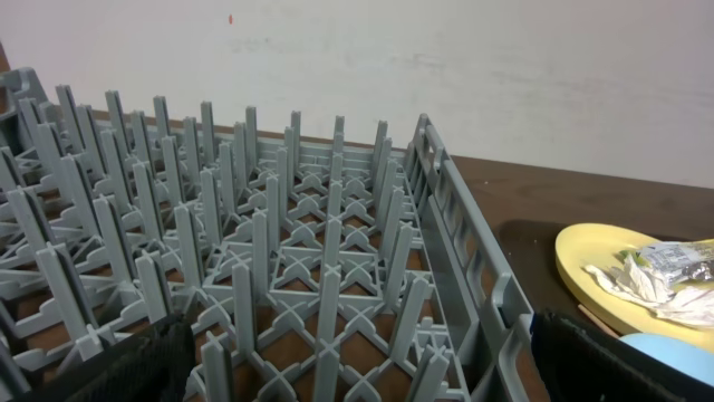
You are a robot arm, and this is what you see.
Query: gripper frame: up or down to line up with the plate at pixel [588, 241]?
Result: Shift down.
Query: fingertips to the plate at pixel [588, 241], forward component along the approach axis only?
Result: 29.3 centimetres.
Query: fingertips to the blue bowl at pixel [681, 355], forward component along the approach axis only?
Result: 11.5 centimetres.
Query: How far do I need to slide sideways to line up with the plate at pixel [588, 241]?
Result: Looks like 27.1 centimetres to the right.
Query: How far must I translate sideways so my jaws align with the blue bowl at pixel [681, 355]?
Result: That's 23.3 centimetres to the right.
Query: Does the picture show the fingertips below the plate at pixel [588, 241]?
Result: Yes.
